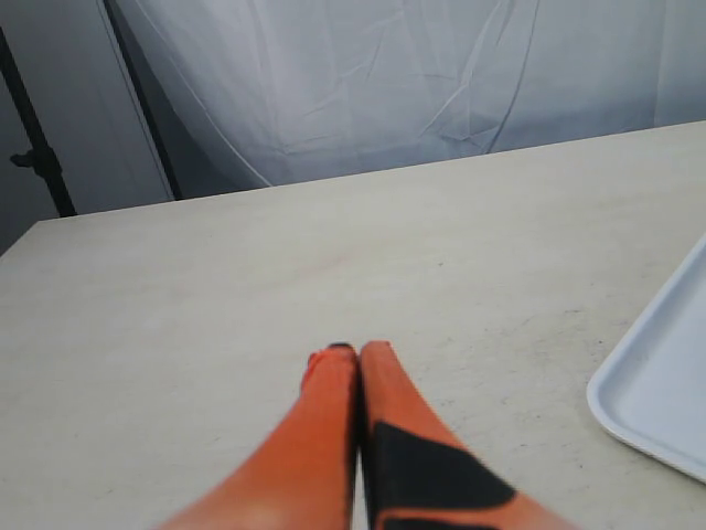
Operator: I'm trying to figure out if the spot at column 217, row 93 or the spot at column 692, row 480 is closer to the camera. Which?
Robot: The spot at column 692, row 480.
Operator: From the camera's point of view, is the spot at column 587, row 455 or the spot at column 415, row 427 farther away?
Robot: The spot at column 587, row 455.
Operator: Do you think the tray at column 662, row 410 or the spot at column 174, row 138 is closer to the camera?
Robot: The tray at column 662, row 410.
